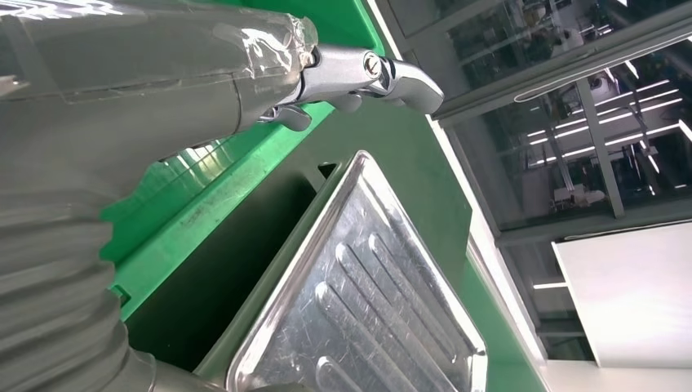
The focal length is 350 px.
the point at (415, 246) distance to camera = 14.9 in
